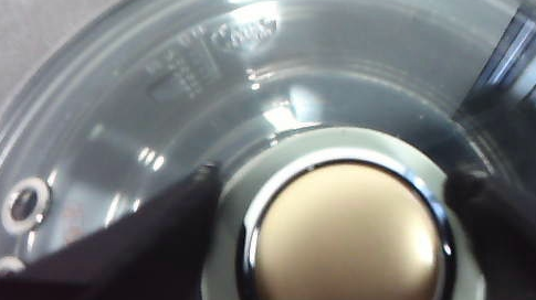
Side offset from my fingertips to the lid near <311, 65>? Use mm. left 13 mm
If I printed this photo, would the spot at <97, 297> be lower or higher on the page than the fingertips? lower
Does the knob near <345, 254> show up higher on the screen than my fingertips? no
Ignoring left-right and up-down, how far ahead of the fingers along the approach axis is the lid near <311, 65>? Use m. 0.100 m
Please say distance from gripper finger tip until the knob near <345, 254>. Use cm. 2.5 cm
